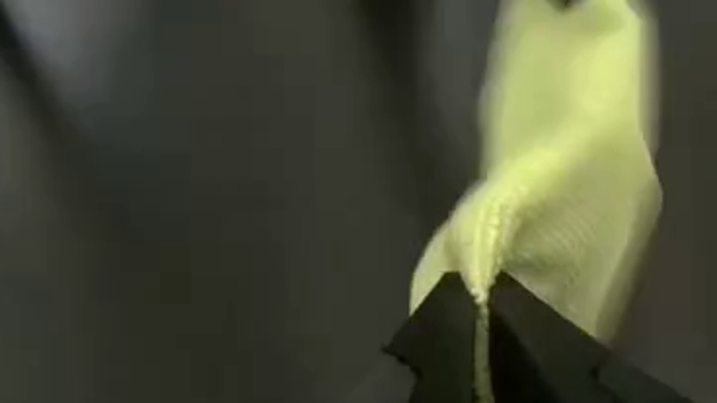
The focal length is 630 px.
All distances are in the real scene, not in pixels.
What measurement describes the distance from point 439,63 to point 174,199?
0.156 metres

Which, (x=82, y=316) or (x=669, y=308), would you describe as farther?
(x=82, y=316)

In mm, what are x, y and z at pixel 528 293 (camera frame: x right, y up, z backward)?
(26, -14, -94)

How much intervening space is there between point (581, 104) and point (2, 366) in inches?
10.56

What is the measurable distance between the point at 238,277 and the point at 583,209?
7.54 inches

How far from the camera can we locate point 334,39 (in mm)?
369

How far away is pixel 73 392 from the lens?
0.272 metres

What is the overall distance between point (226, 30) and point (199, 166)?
0.347 feet

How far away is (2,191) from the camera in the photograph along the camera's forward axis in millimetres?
345

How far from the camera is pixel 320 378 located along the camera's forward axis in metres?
0.254

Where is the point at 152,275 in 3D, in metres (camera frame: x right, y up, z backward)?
(-0.093, -0.034, -0.297)

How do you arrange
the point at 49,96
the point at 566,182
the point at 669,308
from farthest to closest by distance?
the point at 49,96
the point at 669,308
the point at 566,182

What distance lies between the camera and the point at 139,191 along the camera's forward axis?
12.93 inches

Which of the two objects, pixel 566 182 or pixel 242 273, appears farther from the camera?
pixel 242 273

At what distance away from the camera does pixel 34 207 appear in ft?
1.099

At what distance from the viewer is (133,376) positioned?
27.0 cm

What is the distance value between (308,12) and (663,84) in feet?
0.684

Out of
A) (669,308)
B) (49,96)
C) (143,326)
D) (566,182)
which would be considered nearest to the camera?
(566,182)

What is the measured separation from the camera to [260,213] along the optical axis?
0.307 meters

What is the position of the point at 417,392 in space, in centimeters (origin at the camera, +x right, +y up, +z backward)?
(0.6, -2.0, -6.4)

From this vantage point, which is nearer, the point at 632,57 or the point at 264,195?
the point at 632,57

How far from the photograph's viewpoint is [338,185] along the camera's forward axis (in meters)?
0.307

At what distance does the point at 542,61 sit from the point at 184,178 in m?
0.225
